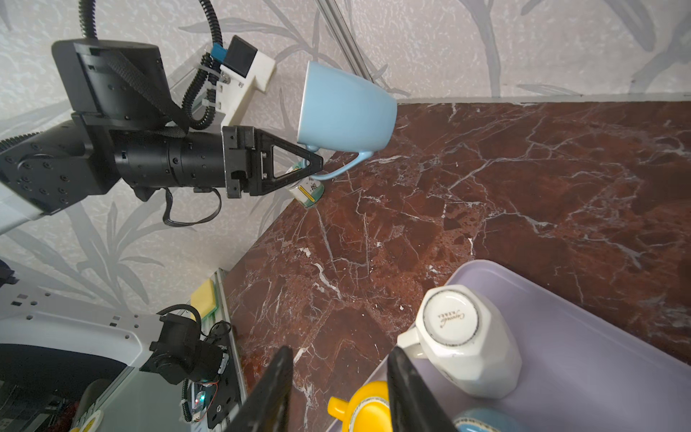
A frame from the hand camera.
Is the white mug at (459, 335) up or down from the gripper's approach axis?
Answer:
Down.
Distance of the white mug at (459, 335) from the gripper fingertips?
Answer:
153mm.
